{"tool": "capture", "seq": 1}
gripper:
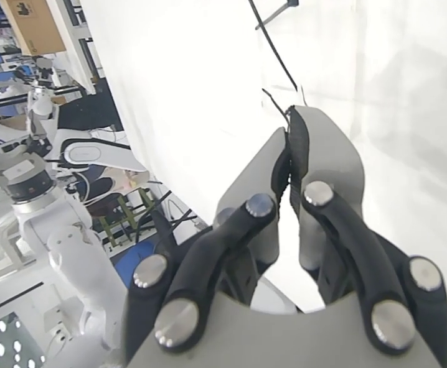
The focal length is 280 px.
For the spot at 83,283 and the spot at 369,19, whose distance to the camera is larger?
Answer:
spot at 83,283
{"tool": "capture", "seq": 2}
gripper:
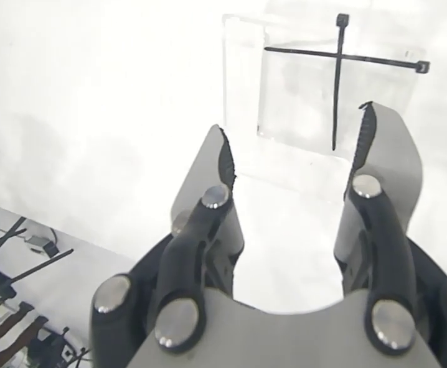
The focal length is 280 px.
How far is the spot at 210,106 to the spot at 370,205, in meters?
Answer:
0.169
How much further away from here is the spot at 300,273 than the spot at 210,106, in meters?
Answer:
0.058
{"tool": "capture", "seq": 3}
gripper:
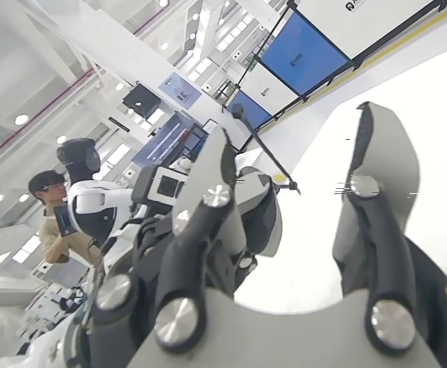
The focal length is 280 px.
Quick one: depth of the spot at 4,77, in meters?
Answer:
4.688
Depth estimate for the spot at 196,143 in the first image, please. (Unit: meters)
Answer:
0.429
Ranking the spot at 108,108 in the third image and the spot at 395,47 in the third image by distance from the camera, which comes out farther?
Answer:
spot at 108,108 in the third image
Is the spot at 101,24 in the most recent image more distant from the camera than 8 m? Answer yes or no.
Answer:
no
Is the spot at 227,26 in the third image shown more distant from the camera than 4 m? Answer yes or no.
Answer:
yes
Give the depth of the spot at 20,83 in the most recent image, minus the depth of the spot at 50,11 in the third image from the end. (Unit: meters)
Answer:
3.398
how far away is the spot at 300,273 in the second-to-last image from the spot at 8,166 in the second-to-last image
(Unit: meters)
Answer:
0.401
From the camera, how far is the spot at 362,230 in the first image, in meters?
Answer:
0.073
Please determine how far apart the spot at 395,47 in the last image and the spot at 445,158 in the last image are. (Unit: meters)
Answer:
2.540
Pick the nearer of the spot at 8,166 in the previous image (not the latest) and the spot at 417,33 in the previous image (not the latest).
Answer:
spot at 417,33 in the previous image (not the latest)
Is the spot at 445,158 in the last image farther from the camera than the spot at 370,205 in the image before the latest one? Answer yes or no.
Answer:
yes
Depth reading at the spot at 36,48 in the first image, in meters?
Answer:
1.654
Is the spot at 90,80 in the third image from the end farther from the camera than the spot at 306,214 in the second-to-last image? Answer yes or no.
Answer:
yes
